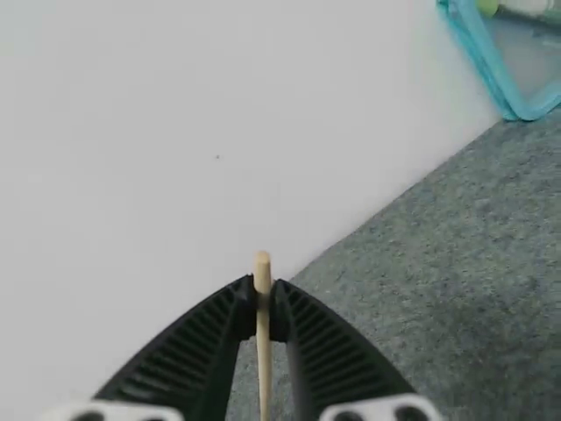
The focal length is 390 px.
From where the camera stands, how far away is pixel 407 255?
294 mm

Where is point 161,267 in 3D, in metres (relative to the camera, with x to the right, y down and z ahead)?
(-0.118, 0.053, 0.367)

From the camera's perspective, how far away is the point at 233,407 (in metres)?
0.288

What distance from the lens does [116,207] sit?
1.102 feet

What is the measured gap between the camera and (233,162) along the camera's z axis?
34.2 centimetres

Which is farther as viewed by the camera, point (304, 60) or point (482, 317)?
point (304, 60)

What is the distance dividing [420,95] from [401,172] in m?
0.071

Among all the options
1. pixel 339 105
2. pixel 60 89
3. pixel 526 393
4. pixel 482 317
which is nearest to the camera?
pixel 526 393

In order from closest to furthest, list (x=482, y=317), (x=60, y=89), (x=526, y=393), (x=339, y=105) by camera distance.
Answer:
(x=526, y=393) < (x=482, y=317) < (x=60, y=89) < (x=339, y=105)

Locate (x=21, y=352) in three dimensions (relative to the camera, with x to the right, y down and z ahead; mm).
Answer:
(-250, 132, 369)

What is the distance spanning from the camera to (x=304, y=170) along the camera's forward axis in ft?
1.178

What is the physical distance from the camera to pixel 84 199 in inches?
12.93

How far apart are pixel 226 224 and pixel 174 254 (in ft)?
0.182

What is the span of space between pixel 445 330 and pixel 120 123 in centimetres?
27.4

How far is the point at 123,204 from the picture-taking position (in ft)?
1.104

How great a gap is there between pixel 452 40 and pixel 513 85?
6.6cm

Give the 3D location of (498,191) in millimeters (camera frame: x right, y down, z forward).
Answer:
(152, -14, 288)

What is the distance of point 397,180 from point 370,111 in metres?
0.072

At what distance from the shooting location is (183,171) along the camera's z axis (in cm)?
33.6

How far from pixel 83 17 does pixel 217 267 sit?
22.7 centimetres

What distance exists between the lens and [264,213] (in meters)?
0.367

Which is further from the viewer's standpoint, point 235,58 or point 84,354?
point 84,354

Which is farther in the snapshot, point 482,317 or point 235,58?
point 235,58
